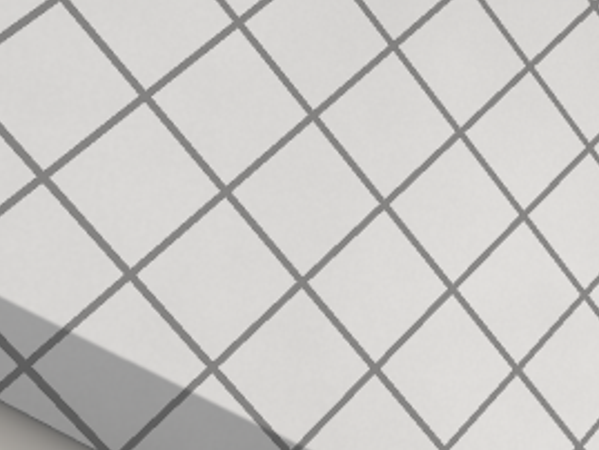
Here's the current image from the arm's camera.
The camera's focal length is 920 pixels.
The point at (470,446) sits 14.7 centimetres from the camera.
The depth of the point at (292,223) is 13.8 centimetres.
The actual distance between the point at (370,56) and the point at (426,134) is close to 1.5 centimetres.
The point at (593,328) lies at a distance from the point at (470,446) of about 2.9 centimetres.
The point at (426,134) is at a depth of 14.5 centimetres.
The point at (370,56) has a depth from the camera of 14.2 centimetres.
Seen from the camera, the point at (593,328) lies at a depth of 15.5 centimetres.
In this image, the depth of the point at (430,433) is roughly 14.5 centimetres.
